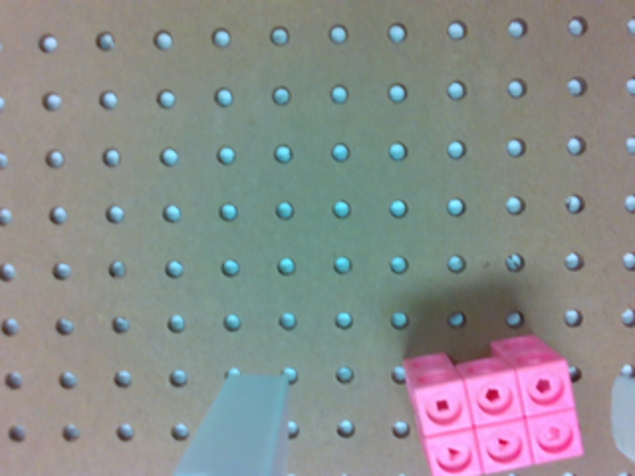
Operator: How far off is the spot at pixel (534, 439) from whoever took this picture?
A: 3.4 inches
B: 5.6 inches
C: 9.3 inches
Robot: C
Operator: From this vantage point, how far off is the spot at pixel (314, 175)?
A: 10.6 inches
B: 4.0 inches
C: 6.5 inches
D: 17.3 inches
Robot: A
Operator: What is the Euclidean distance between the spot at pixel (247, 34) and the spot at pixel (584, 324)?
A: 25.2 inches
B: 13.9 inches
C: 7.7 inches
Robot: C
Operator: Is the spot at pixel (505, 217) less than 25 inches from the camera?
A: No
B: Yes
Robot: B
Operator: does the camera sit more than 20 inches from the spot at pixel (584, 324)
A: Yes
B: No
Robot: B
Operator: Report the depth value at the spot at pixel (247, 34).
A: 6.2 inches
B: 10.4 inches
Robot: B
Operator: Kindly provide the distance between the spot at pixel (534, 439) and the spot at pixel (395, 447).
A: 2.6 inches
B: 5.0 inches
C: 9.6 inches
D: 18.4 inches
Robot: A
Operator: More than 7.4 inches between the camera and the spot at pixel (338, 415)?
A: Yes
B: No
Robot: A
